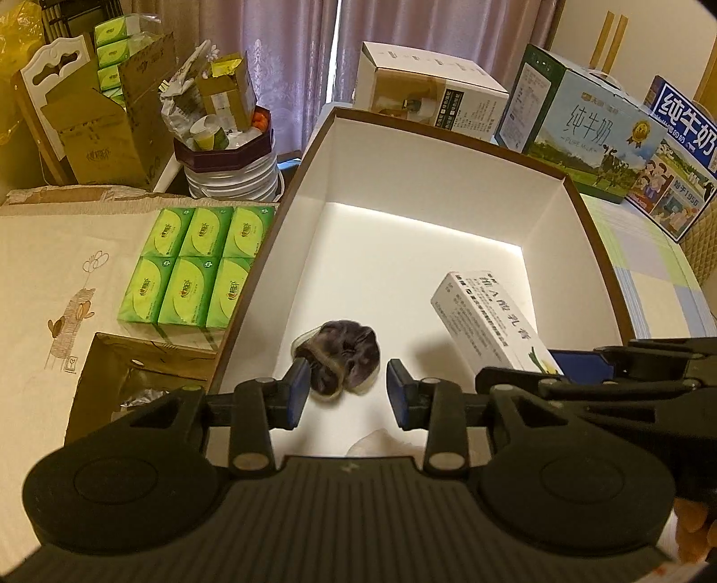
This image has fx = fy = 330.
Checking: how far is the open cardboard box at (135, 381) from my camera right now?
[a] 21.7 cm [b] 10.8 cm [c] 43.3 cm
[c]
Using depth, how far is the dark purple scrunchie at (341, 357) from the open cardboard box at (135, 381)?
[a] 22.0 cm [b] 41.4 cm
[b]
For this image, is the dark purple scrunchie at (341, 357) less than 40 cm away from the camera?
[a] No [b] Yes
[b]
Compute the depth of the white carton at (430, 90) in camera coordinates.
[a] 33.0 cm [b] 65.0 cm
[a]
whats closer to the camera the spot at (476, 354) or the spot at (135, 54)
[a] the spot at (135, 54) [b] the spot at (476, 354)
[b]
